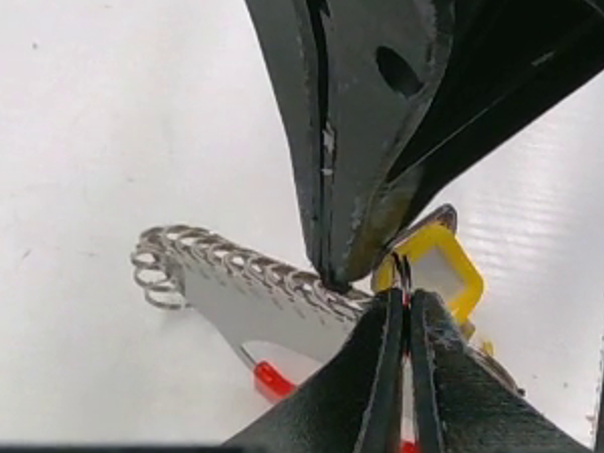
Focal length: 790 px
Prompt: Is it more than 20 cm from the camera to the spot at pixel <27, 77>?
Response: yes

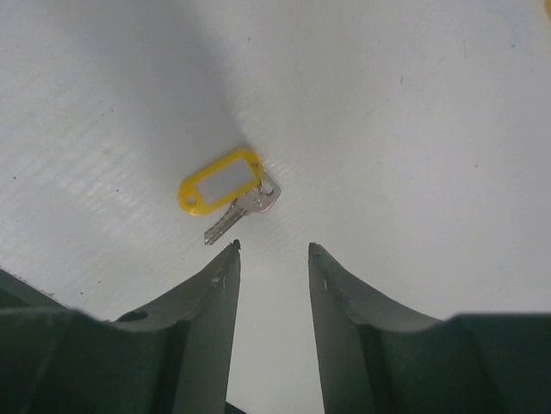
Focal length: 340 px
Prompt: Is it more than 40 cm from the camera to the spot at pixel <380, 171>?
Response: no

